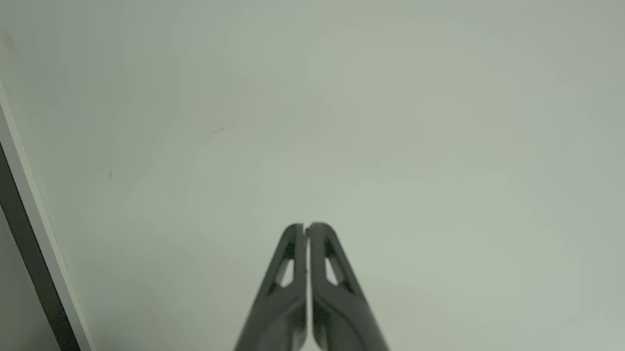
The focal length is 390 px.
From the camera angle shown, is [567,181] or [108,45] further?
[567,181]

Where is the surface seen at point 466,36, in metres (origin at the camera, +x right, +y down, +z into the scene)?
(0.201, -0.181, 0.525)

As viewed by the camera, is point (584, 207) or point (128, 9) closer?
point (128, 9)

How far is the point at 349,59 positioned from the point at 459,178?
0.25 meters

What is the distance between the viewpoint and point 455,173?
0.61 meters

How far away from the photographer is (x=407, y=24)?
51.7 centimetres

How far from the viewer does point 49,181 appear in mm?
600

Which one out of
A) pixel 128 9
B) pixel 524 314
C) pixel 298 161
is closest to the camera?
pixel 128 9

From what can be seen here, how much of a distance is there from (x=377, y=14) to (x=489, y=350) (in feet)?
2.22

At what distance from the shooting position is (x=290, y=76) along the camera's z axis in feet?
1.77

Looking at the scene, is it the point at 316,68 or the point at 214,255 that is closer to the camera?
the point at 316,68

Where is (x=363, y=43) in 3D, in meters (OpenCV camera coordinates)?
(0.066, -0.173, 0.525)

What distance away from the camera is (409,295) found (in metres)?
0.71

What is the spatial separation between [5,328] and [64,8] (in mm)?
529

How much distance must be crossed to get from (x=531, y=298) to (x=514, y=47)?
45.9cm

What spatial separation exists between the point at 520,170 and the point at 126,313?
0.75m

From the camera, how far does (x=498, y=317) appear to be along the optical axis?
2.397 ft

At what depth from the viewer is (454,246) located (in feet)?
2.18

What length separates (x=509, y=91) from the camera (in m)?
0.56

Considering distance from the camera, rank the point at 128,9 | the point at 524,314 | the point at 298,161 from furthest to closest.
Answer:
1. the point at 524,314
2. the point at 298,161
3. the point at 128,9

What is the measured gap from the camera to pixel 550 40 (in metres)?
0.53

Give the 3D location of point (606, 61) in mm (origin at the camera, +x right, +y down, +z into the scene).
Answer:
(397, -154, 539)

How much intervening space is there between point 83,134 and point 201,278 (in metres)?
0.31
